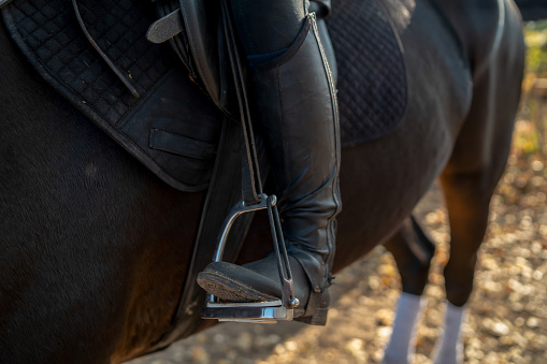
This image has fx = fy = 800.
**Question:** I'd like to know the distance between the boot heel located at (315, 318) and the stirrup located at (283, 267). Answer in centimetres. Tell me briefly.
**Answer:** 17.1 cm

**Question:** What's the real length of the stirrup, longest dimension? Answer in centimetres. Tell me briefly.
**Answer:** 16.4 cm.

**Question:** Tell me how far into the scene the tall black riding boot sits, measured from the camera. Answer in centimetres. Answer in a sentence.
**Answer:** The tall black riding boot sits about 110.4 cm away.

